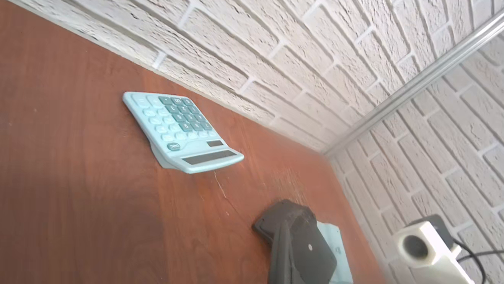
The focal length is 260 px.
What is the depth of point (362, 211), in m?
0.779
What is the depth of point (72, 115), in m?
0.279
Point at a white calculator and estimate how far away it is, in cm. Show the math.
Pixel: (188, 145)
Edge pixels: (136, 92), (211, 170)
Size in the image = √((211 - 136)² + (170 - 92)²) = 108 px
Physical size ≈ 14.7 cm
Distance = focal length × physical size / size in the image = 260 × 14.7 / 108 = 35.4 cm
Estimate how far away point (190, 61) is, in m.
0.475
